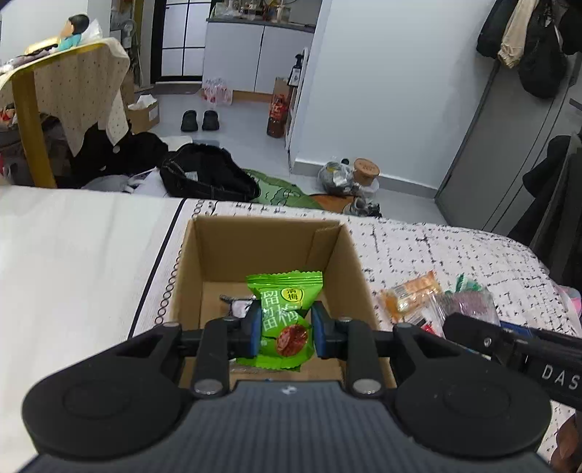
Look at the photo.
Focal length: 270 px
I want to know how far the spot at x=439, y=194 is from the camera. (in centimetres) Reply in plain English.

145 cm, roughly.

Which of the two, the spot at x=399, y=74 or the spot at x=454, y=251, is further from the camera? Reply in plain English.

The spot at x=399, y=74 sits farther back.

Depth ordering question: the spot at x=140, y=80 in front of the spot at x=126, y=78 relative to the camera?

No

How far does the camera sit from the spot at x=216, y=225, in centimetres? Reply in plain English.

Depth: 25 cm.

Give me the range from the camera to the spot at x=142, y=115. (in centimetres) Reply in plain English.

Its depth is about 137 cm.

